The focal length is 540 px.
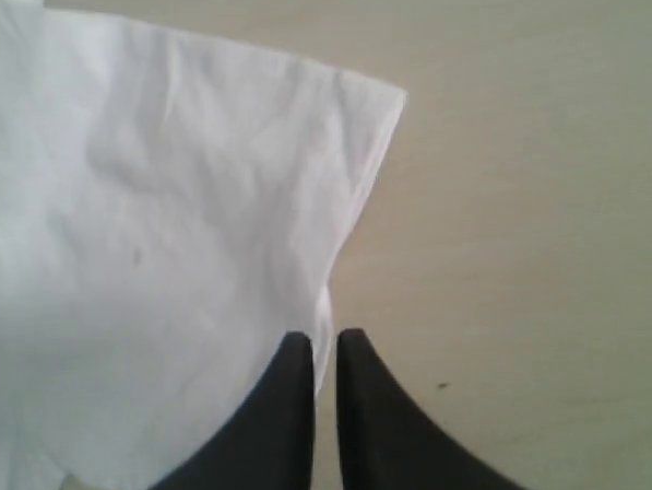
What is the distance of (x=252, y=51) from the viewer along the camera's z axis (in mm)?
171

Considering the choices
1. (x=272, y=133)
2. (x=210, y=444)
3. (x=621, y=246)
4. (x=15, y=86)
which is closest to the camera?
(x=210, y=444)

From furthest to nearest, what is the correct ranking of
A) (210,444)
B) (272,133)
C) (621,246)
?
(272,133) > (621,246) > (210,444)

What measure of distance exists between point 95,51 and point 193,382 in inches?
4.91

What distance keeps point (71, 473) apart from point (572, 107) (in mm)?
228

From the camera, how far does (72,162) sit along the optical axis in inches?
8.08

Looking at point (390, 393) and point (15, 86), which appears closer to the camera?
point (390, 393)

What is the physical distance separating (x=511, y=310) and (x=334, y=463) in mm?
77

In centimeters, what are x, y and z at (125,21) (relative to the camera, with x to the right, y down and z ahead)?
(-7.1, -7.9, 18.8)

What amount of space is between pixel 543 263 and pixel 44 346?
0.19 m

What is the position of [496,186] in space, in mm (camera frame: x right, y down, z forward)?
(46, -16, 147)

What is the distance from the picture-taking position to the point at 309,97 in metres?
0.16

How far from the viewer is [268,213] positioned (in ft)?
0.57

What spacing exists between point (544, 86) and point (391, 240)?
2.27 inches

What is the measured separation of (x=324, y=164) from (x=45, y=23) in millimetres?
128

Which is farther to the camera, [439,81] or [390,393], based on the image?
[439,81]

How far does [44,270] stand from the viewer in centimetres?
21.8

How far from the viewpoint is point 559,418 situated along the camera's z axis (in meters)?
0.15

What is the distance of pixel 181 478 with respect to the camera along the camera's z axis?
6.7 cm

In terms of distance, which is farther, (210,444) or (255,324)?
(255,324)

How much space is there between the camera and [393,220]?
15.9 cm

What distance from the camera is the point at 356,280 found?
16.6 cm

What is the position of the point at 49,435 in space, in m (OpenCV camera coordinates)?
(-0.115, 0.079, 0.228)
